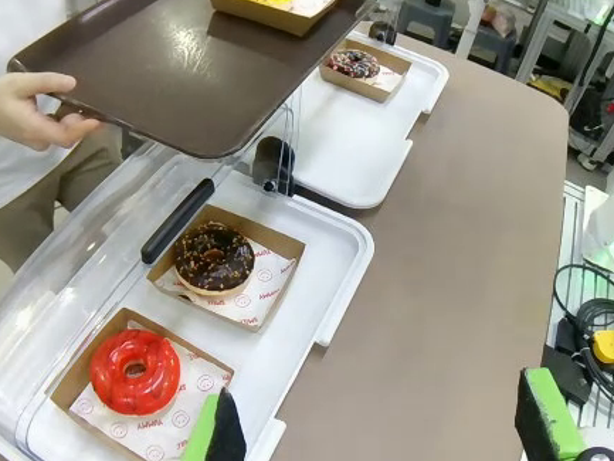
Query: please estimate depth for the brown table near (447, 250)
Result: 683 millimeters.
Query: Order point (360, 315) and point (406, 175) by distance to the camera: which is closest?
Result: Point (360, 315).
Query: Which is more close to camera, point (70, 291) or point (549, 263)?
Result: Point (70, 291).
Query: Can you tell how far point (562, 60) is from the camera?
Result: 2651 millimeters.
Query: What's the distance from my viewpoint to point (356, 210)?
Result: 704 millimeters.
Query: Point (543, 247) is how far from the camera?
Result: 715 millimeters.
